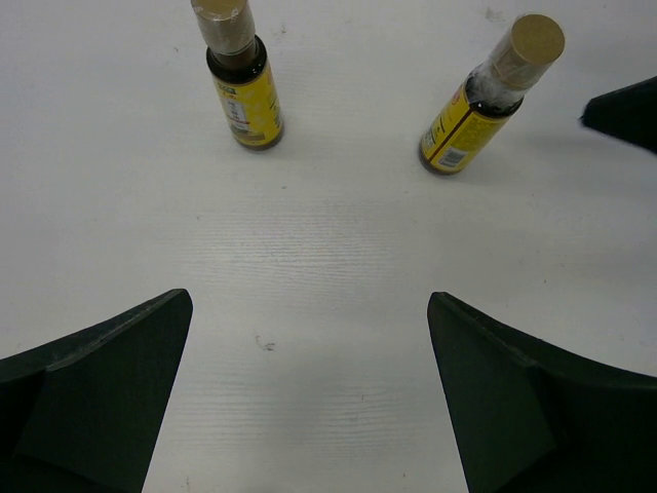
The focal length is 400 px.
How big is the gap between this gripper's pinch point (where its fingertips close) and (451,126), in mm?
183

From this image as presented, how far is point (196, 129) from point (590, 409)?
13.39 inches

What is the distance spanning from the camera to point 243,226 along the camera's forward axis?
328 millimetres

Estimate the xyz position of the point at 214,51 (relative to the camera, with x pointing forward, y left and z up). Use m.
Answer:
(0.217, 0.060, 0.110)

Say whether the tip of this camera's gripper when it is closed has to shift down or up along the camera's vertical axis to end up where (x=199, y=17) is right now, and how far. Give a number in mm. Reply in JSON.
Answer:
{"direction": "up", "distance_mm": 131}

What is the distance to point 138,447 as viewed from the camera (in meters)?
0.11

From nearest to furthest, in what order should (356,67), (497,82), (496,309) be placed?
(497,82)
(496,309)
(356,67)

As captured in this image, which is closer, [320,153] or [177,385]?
[177,385]

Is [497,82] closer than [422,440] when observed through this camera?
Yes

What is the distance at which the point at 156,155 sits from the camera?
334 millimetres

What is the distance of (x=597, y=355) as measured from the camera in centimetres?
32.1

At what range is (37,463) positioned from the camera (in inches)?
2.81

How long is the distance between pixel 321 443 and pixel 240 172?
8.86 inches

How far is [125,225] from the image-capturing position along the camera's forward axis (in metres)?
0.33

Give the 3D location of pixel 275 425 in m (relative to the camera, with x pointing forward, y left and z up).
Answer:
(0.306, 0.038, -0.132)

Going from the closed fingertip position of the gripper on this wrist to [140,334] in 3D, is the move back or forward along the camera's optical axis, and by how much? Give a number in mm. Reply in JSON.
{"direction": "back", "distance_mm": 40}

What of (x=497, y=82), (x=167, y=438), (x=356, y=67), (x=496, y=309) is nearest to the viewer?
(x=497, y=82)

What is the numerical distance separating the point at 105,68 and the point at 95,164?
0.287 feet

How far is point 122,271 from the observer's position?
32.0 centimetres

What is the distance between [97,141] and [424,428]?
355 millimetres

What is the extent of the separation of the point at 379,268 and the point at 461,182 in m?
0.10

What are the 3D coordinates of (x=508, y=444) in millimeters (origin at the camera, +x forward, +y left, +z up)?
(87, -40, -42)

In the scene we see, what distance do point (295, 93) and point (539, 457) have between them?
329mm

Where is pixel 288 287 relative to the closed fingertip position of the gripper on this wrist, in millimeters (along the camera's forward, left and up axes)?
(172, 23, -10)

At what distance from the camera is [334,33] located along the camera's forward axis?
35.4 centimetres

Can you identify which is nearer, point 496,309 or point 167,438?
point 167,438

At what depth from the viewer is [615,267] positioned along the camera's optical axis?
0.33 metres
